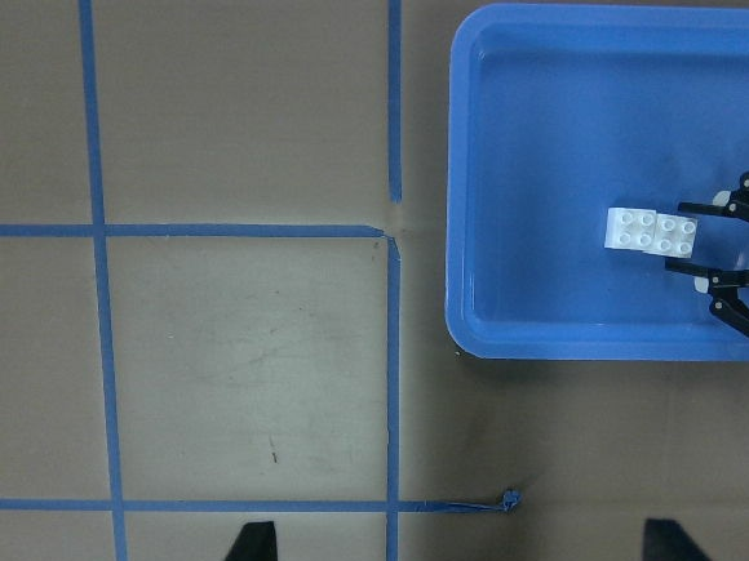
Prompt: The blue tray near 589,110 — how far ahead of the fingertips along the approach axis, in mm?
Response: 337mm

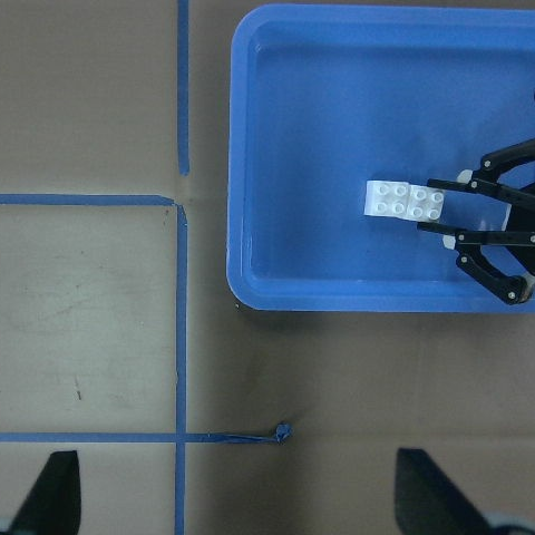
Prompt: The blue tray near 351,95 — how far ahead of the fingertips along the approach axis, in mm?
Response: 337mm

